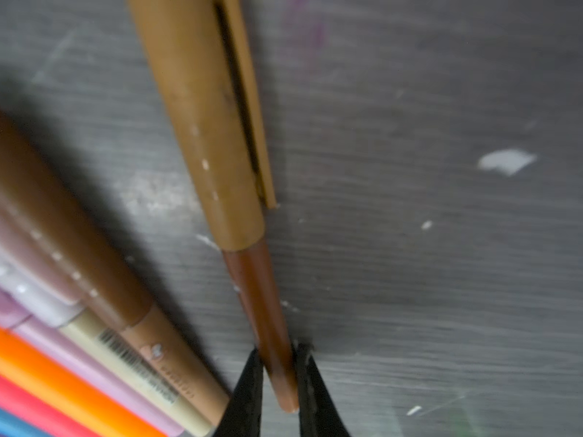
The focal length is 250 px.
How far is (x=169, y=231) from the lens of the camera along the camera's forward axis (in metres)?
0.068

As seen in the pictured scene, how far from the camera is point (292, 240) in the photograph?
0.071 metres

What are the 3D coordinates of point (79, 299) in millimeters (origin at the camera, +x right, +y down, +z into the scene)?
(-58, 21, 65)

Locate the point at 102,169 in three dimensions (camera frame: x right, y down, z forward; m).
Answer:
(-0.047, -0.011, 0.059)

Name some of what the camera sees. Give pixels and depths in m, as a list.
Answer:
- brown pen (258, 303): 0.069 m

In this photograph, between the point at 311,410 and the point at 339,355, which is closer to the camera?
the point at 311,410

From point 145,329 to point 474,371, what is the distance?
5.03 inches

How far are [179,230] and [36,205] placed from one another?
1.18 inches

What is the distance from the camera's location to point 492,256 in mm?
76

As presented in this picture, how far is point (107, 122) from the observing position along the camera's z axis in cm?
5.4

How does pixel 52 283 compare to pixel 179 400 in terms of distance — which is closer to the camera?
pixel 52 283

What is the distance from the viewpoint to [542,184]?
0.214 ft

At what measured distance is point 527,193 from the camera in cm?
6.6

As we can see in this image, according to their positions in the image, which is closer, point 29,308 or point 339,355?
point 29,308

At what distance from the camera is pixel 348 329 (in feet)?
0.295

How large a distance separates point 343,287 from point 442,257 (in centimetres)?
3.1

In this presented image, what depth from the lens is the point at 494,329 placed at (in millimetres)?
92

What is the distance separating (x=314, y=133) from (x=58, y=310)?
8.2cm
